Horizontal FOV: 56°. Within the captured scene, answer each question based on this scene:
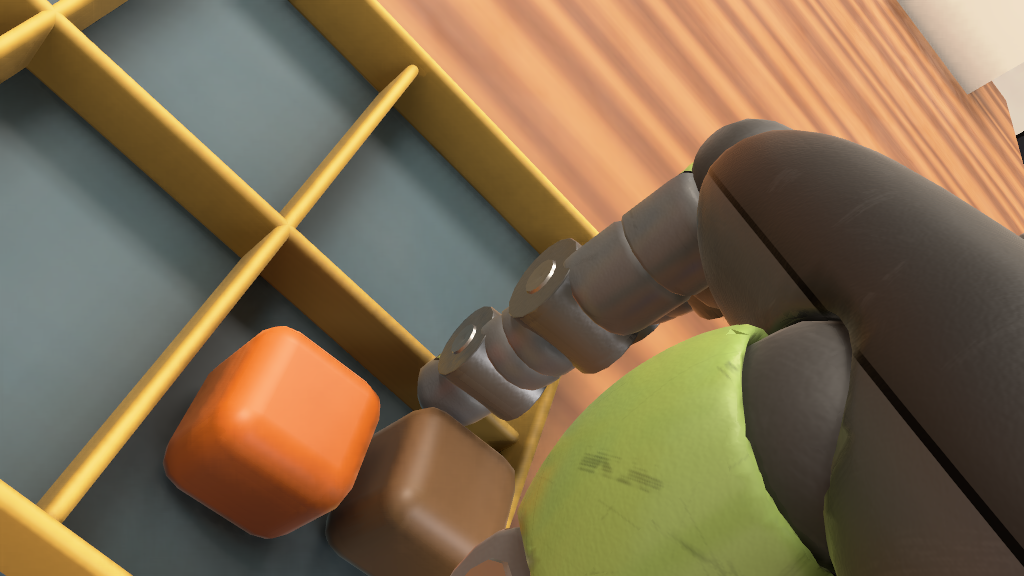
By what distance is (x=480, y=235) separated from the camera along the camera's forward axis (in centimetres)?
24.8

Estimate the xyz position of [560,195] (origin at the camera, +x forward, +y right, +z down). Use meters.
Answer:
(0.249, 0.013, -0.024)

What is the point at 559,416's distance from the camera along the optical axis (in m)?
0.25

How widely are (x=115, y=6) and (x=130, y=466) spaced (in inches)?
3.75

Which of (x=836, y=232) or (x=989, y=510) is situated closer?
(x=989, y=510)

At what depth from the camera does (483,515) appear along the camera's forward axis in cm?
16.7

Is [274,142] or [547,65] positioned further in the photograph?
[547,65]

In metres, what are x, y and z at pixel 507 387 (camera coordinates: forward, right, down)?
(0.170, -0.001, 0.018)

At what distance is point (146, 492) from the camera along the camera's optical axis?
154mm

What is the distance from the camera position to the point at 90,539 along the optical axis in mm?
145

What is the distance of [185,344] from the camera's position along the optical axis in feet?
0.51

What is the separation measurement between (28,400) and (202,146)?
0.179 ft

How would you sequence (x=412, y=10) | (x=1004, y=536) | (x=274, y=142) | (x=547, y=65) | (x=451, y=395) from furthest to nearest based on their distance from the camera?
(x=547, y=65), (x=412, y=10), (x=274, y=142), (x=451, y=395), (x=1004, y=536)

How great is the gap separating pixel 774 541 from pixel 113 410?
114 millimetres

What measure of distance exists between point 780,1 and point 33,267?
0.50 meters

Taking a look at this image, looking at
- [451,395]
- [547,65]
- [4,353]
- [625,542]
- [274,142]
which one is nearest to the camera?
[625,542]

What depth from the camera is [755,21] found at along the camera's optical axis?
516 millimetres

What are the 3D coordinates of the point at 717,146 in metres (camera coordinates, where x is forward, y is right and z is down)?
(0.140, 0.030, -0.021)

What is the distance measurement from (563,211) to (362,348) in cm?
7.8

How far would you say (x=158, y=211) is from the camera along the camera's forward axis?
0.592 ft

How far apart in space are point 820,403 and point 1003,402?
0.68 inches

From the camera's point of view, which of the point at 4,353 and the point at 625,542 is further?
the point at 4,353

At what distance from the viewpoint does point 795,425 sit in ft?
0.28
